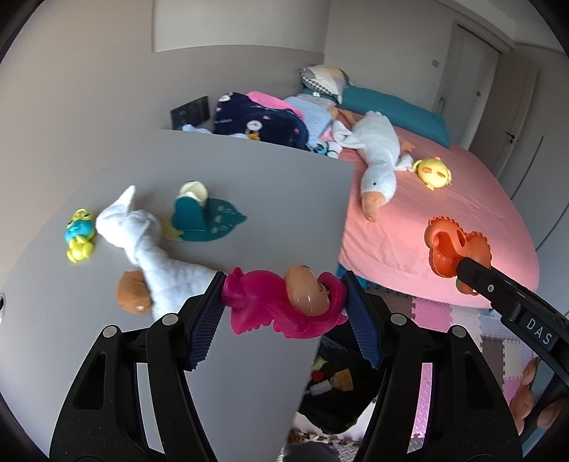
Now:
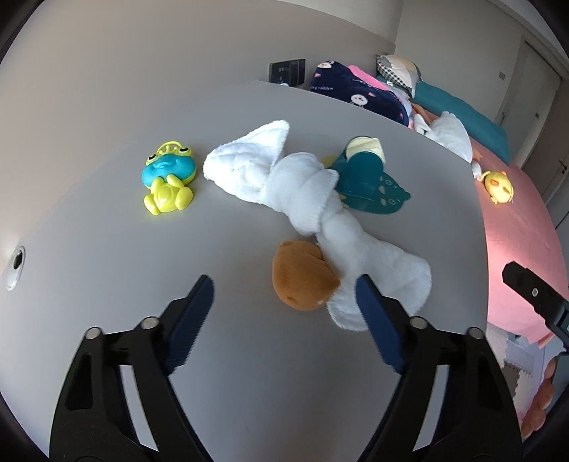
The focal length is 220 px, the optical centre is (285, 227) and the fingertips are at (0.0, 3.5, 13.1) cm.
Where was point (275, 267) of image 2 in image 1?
[118, 287]
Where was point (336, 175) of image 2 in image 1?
[147, 224]
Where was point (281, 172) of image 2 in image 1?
[122, 228]
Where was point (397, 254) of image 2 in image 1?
[199, 272]
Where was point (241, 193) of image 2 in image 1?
[115, 242]
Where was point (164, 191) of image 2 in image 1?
[77, 246]
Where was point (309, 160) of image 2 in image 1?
[134, 217]
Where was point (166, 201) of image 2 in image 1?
[78, 253]
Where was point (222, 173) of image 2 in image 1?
[103, 230]
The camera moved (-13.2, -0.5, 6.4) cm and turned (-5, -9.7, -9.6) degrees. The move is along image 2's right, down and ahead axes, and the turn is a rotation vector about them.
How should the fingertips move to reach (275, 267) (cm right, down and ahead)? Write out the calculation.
Same point in image 1: (118, 287)
Lens distortion: too large to triangulate
Depth ≈ 12.5 cm
Right of the camera = (x - centre x) * depth / focal length = (275 - 285) * 12.5 / 220 = -0.6 cm
Down from the camera = (y - centre y) * depth / focal length = (267 - 227) * 12.5 / 220 = 2.3 cm
Offset = (right, down, depth) - fingertips = (-0.6, 2.3, 12.5) - (0.0, 3.5, 13.1) = (-0.6, -1.2, -0.6) cm
Between the fingers? maybe
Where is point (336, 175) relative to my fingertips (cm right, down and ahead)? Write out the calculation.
Same point in image 1: (147, 224)
Lens distortion: too large to triangulate
Depth ≈ 13.9 cm
Right of the camera ≈ 3.4 cm
Down from the camera ≈ -3.4 cm
Offset = (right, down, depth) - fingertips = (3.4, -3.4, 13.9) - (0.0, 3.5, 13.1) = (3.4, -6.9, 0.8) cm
Between the fingers? no
